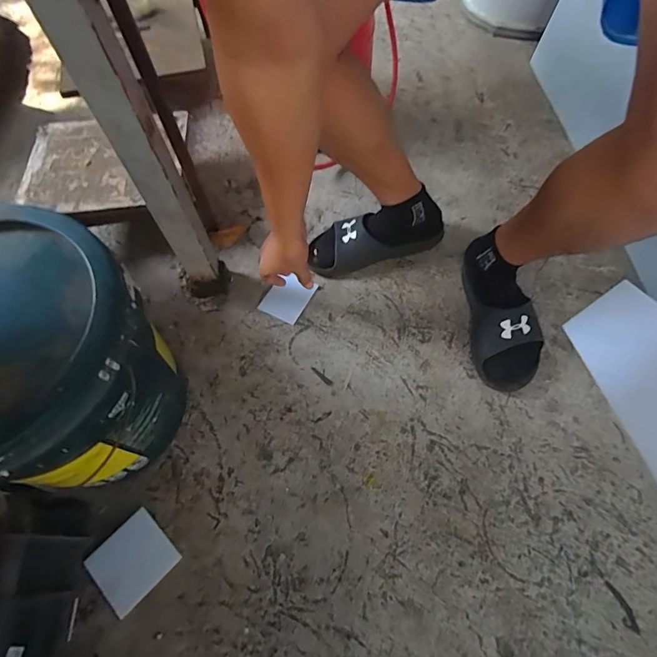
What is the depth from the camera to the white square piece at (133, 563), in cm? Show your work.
Opposite edges: (100, 592), (163, 532)
True span across the view: about 12.8 cm
Apparent span = sqrt((163 - 100)^2 + (592 - 532)^2) = 87 px
Focal length: about 410 px
Distance = focal length * true span / apparent span = 410 * 12.8 / 87 = 60.3 cm
